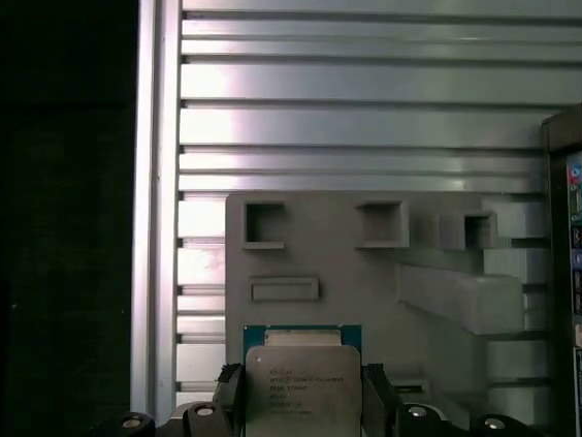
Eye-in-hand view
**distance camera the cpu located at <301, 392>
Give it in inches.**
5.9 inches

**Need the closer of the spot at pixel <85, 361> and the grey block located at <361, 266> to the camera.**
the grey block located at <361, 266>

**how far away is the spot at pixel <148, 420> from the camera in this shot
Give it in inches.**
4.1 inches

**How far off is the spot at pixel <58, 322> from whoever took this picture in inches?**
44.8 inches

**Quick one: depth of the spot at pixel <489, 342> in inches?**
13.9 inches

